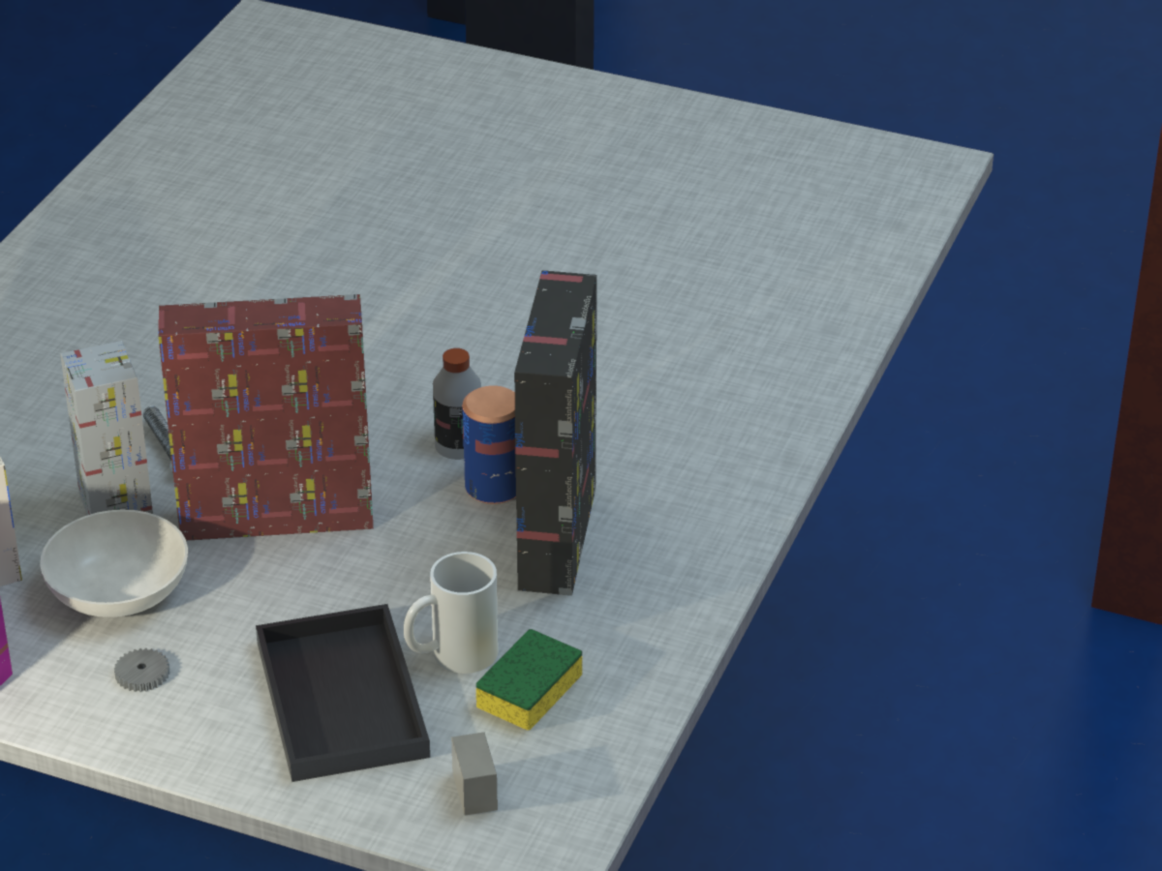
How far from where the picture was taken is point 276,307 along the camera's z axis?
305.2 centimetres

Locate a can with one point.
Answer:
(490, 444)

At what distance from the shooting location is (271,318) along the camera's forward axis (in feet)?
9.959

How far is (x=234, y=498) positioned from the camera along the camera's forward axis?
315.5 cm

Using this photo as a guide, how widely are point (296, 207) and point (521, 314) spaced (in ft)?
1.223

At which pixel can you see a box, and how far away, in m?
(107, 429), 3.120 m

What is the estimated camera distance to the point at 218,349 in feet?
9.944

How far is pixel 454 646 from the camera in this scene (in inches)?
117.96

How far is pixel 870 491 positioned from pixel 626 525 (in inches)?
63.29

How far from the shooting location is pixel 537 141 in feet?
12.573

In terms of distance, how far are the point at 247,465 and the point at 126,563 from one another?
6.75 inches

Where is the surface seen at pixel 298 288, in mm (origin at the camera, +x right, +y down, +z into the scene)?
(-347, -180, 3565)

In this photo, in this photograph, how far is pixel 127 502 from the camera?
125.54 inches

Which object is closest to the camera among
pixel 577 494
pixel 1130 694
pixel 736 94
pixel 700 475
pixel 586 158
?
pixel 577 494

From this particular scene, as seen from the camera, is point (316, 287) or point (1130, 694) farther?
point (1130, 694)

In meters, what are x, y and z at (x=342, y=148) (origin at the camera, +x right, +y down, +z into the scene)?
(-0.314, -0.378, 3.818)

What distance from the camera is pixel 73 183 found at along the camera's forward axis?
375.1cm

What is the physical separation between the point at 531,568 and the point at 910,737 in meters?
1.355

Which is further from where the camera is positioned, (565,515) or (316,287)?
(316,287)
